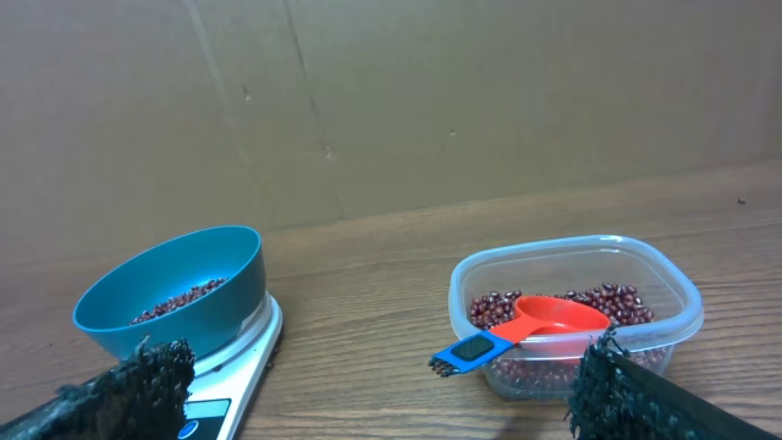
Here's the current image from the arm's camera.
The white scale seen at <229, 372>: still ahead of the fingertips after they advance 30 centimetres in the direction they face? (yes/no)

No

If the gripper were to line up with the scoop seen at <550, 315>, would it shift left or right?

Right

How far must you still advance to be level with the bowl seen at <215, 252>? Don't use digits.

Thirty-two centimetres

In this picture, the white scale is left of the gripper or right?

Left

